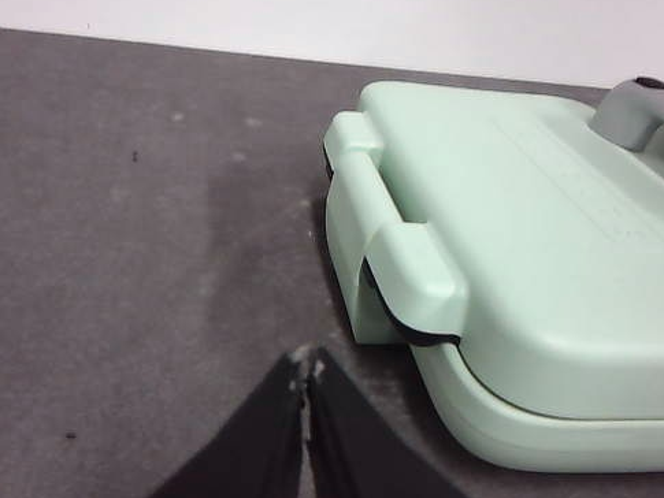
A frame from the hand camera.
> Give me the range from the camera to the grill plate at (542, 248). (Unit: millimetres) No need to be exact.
Somewhere near 255 millimetres.
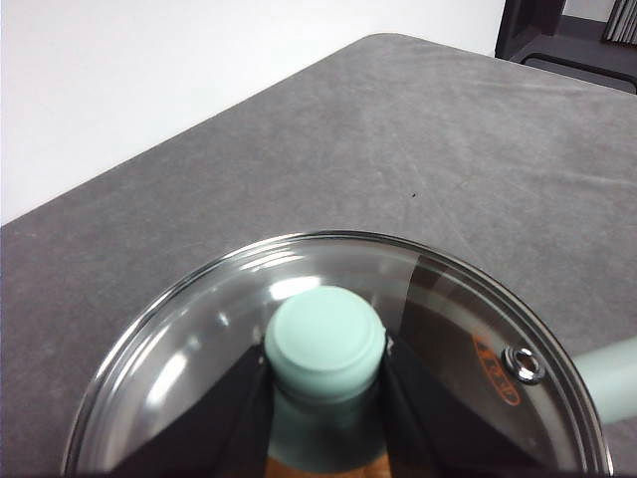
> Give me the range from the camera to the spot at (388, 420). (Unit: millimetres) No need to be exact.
Somewhere near 100 millimetres.
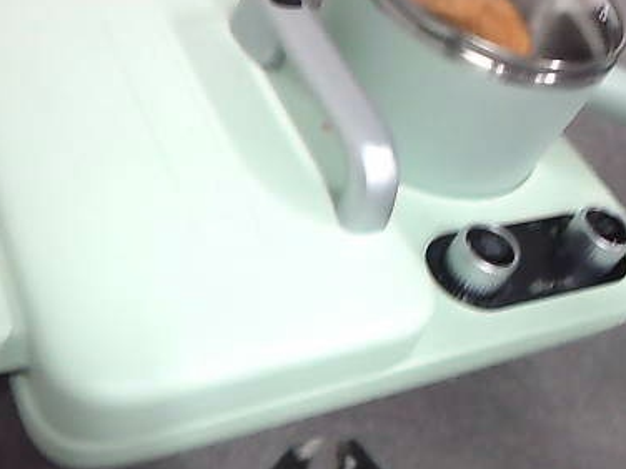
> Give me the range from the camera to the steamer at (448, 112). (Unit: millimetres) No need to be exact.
Somewhere near 371 millimetres.
